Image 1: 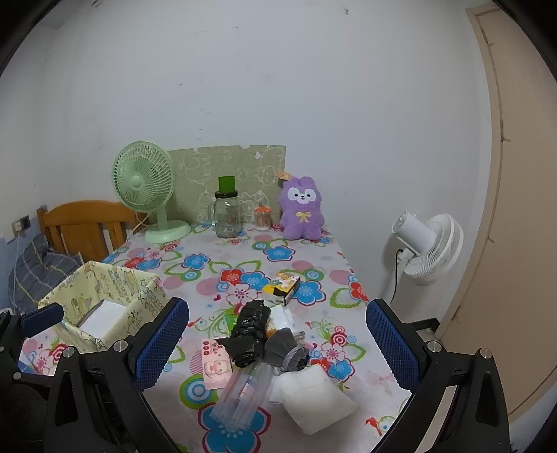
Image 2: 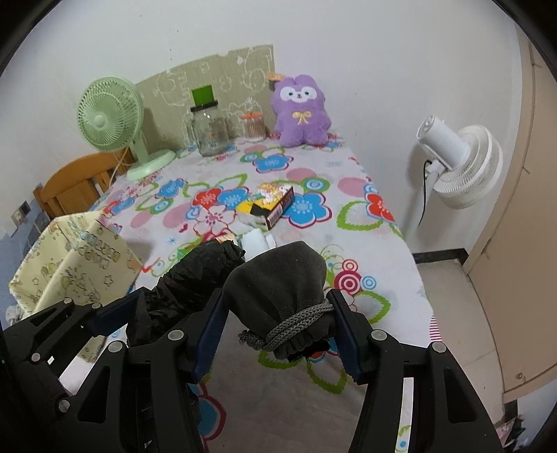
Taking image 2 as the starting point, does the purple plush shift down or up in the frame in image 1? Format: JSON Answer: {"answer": "down"}
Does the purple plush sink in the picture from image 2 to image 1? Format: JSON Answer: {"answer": "yes"}
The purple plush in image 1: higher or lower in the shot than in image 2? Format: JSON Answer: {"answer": "lower"}
